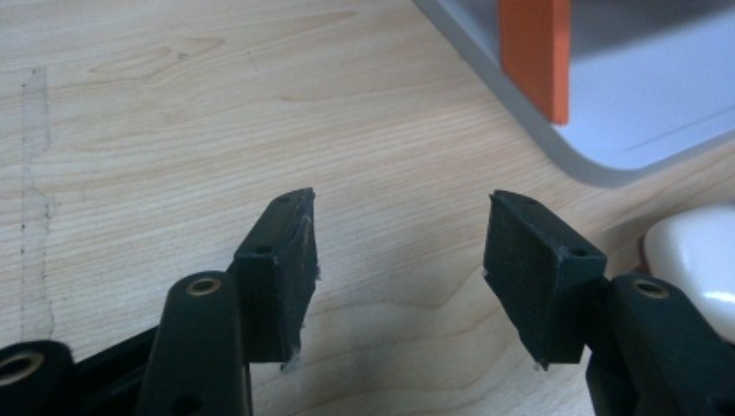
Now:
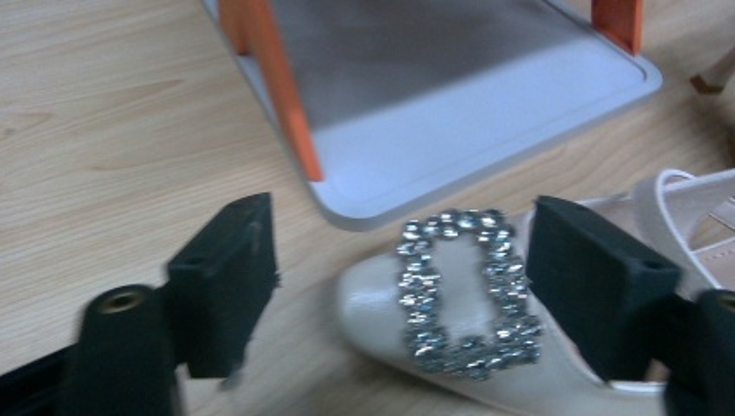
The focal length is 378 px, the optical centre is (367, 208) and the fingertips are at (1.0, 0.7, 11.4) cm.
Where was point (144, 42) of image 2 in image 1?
out of view
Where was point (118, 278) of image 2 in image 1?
[339, 221]
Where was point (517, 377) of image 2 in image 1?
out of view
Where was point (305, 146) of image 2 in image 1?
[562, 80]
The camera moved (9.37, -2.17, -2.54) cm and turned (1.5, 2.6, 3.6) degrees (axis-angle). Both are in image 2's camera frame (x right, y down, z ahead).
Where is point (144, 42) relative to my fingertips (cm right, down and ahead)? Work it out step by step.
In image 1: out of view, so can't triangulate
Estimated depth ~ 25.3 cm
Right of the camera ~ -15.1 cm
Down from the camera ~ -11.3 cm
Offset = (right, down, depth) - fingertips = (-15.1, -11.3, 25.3) - (1.0, 0.7, 11.4) = (-16.1, -12.0, 13.9) cm
If I closed now, would that point be between the fingertips? no
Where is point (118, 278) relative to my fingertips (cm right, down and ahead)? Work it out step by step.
In image 1: (339, 221)
Lens distortion: small
Corrected for the turn = (339, 221) rotated by (-1.5, -2.6, -3.6) degrees = (323, 233)
Shift in x = 323 - 118 = 205 px
Pixels from centre = 323 - 367 = -44 px
Depth = (focal length * move right - pixels from centre * move ahead) / shift = (378 * 9.37 - (-44) * (-2.54)) / 205 = (3541.86 - 111.76) / 205 = 3430.1 / 205 = 16.7 cm
Right of the camera = (x - centre x) * depth / focal length = (118 - 367) * 16.7 / 378 = -11.0 cm
Down from the camera = (y - centre y) * depth / focal length = (278 - 208) * 16.7 / 378 = 3.1 cm
Offset = (right, down, depth) - fingertips = (-11.0, 3.1, 16.7) - (1.0, 0.7, 11.4) = (-12.0, 2.4, 5.3) cm
If I closed now, would that point be between the fingertips? no
